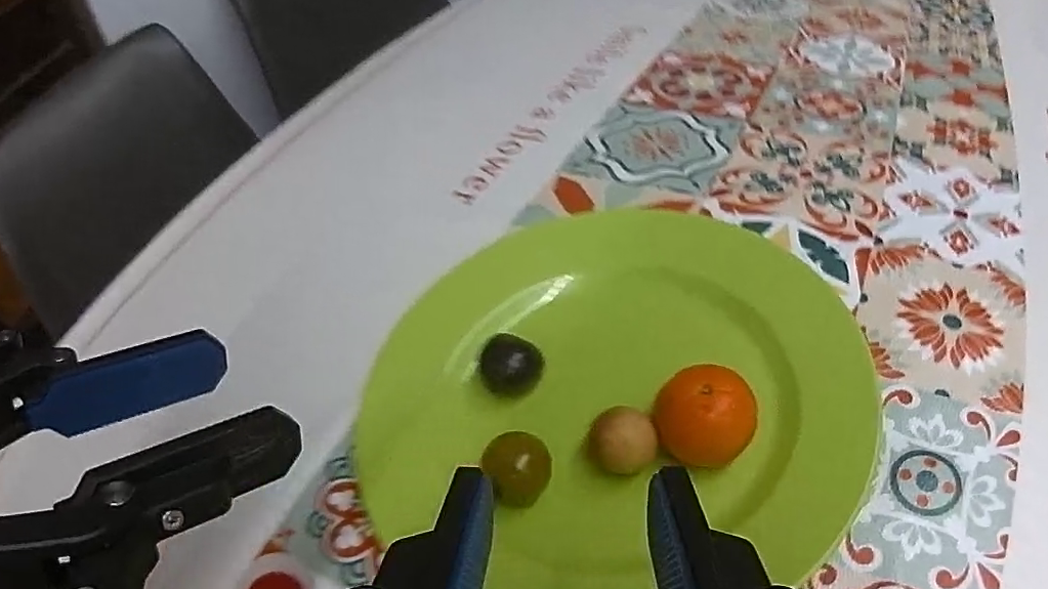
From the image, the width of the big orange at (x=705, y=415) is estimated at 3.9 centimetres.
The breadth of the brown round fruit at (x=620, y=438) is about 2.5 centimetres.
